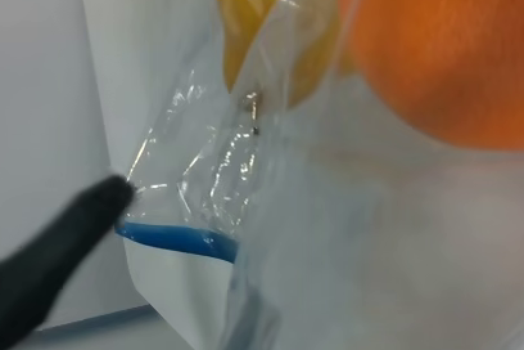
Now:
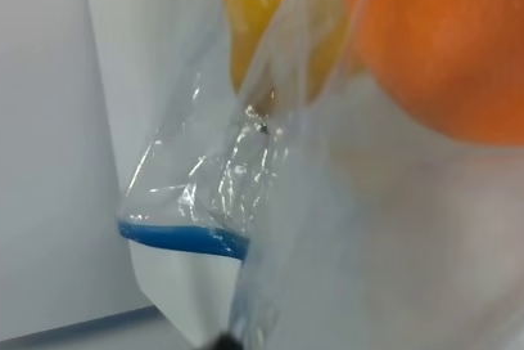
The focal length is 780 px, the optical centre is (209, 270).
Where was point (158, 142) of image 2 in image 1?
[153, 140]
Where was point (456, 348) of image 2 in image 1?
[449, 348]
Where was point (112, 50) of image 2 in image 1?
[106, 49]
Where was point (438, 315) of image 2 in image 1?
[431, 315]
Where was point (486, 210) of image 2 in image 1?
[478, 211]
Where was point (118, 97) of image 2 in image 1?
[113, 96]
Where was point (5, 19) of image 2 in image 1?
out of view
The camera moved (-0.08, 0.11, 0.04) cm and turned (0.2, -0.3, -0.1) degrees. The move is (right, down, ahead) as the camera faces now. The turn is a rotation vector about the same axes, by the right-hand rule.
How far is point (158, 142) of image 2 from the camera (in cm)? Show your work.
In image 1: (153, 140)
Lens distortion: small
Without the rotation = (153, 140) rotated by (-0.2, 0.3, 0.1) degrees = (157, 143)
Shift in x = 157 - 158 = -1 px, too small to triangulate
Estimated depth: about 61.4 cm
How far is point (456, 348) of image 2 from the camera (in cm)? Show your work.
In image 1: (449, 348)
Lens distortion: small
Without the rotation = (449, 348) rotated by (-0.2, 0.3, 0.1) degrees = (453, 351)
Shift in x = 453 - 456 = -3 px, too small to triangulate
Estimated depth: about 30.8 cm
